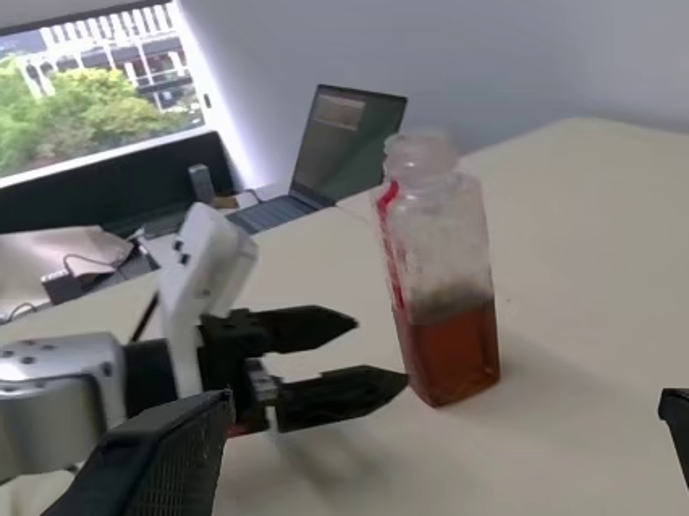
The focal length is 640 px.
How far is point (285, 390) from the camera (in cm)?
32.2
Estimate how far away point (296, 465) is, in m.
0.353
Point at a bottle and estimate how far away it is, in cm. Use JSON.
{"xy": [429, 204], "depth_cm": 32.7}
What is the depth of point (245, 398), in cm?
32.0
